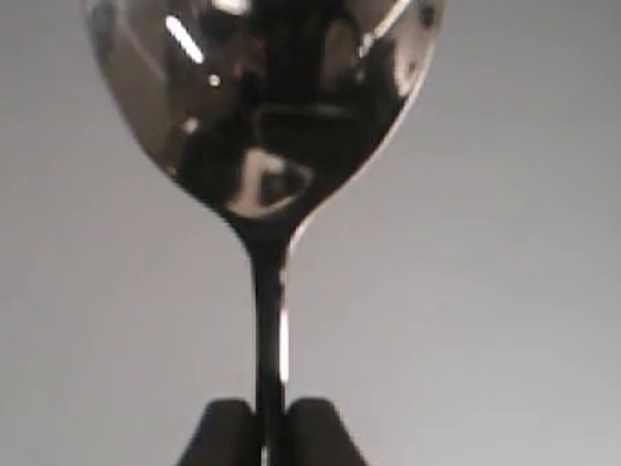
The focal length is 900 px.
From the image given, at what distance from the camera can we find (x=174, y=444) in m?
0.676

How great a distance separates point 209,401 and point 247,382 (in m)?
0.032

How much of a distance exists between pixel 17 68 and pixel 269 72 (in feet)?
1.923

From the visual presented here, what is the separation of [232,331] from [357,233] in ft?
0.399

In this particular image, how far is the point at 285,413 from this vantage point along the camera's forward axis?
0.360 ft

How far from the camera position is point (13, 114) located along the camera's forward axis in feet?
2.115

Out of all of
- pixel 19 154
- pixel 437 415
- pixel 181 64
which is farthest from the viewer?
pixel 437 415

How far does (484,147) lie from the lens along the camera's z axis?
0.710 meters

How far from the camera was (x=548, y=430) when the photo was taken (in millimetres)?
727

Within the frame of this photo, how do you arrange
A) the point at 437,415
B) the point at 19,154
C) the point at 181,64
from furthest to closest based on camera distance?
the point at 437,415, the point at 19,154, the point at 181,64

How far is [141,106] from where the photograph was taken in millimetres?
108

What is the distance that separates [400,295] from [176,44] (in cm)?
60.8

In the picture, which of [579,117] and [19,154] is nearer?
[19,154]

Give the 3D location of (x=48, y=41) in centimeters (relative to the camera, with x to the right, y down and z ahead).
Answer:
(-19.1, -14.0, 64.7)

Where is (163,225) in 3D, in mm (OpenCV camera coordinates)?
(-110, -5, 668)

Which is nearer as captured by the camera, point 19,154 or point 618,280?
point 19,154

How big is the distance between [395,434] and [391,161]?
21.1 cm

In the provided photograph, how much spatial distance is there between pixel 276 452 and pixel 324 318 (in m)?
0.593

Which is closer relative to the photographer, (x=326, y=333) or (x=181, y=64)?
(x=181, y=64)

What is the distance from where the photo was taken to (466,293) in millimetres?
712

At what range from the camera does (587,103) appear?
0.723m

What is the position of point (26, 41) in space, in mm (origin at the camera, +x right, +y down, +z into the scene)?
(-206, -139, 644)

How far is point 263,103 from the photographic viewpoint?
0.349ft
